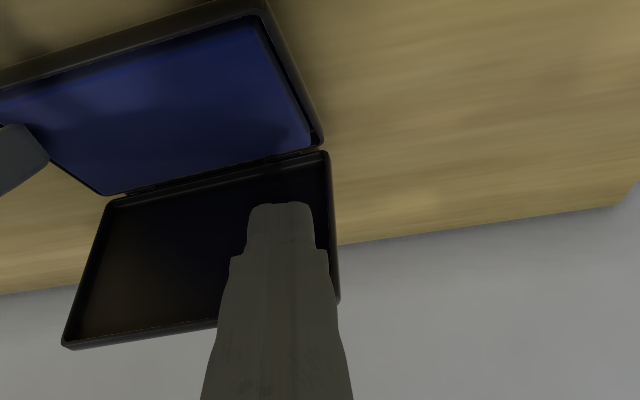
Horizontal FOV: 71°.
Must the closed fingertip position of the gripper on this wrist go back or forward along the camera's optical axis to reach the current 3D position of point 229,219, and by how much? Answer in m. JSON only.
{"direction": "forward", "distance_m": 0.025}

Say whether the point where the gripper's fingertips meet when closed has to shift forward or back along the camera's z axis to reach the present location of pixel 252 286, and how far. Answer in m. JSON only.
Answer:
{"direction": "back", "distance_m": 0.055}

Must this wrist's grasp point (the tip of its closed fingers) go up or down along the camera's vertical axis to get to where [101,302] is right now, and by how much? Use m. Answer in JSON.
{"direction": "down", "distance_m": 0.033}

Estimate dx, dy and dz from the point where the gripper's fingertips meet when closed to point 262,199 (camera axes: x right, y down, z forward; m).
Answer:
(-0.011, -0.009, 0.026)

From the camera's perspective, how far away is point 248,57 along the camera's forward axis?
0.143m

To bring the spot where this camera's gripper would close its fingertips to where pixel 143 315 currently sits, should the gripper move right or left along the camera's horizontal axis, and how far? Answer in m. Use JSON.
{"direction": "left", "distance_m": 0.054}

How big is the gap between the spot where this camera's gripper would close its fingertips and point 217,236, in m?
0.036

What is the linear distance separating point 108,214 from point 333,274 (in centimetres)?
12.0

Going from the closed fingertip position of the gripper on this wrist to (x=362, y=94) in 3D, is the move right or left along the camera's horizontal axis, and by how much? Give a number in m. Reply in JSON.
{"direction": "right", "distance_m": 0.031}

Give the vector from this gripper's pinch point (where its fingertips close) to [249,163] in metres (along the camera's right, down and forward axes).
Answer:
(-0.017, -0.025, 0.032)

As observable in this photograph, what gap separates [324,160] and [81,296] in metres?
0.115

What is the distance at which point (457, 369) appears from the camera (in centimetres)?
26.3

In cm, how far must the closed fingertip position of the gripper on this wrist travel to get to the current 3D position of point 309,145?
4.1

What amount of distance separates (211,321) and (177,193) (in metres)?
0.075

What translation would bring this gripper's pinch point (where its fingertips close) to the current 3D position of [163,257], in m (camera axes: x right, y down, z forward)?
(-0.052, 0.015, 0.022)

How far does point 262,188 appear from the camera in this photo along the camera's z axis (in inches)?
7.78

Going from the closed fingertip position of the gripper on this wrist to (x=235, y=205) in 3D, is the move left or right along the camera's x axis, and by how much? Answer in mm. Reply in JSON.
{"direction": "left", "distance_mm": 23}

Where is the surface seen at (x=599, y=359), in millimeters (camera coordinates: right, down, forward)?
(156, 89, 253)

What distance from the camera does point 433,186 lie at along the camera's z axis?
25.1 centimetres

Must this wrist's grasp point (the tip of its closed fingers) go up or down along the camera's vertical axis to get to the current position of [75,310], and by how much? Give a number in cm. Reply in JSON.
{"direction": "down", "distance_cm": 3.5}
